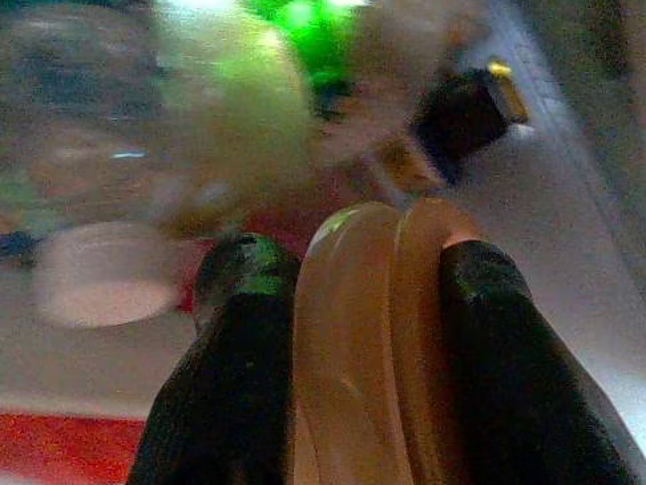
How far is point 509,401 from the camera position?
0.192 ft

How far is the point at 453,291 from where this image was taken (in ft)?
0.251

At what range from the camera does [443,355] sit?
0.073 metres

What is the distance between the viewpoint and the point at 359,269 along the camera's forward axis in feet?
0.259

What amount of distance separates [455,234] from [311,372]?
0.040 metres

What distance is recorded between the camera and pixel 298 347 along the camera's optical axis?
0.244 ft

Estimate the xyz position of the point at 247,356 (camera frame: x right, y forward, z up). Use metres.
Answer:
(-0.009, 0.064, -0.013)

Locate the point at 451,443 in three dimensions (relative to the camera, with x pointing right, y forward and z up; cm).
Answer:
(1.5, 6.5, -2.4)

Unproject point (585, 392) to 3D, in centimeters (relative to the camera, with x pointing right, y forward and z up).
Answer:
(2.9, 6.1, -1.7)

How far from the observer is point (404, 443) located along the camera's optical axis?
66 millimetres

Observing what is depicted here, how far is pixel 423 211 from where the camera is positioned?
3.80 inches

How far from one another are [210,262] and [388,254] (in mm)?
31

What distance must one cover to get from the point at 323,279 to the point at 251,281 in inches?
0.41

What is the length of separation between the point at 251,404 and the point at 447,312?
0.031 m

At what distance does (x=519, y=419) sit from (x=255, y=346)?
3.1cm

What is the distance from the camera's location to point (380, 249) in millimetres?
82

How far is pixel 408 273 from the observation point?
0.079m
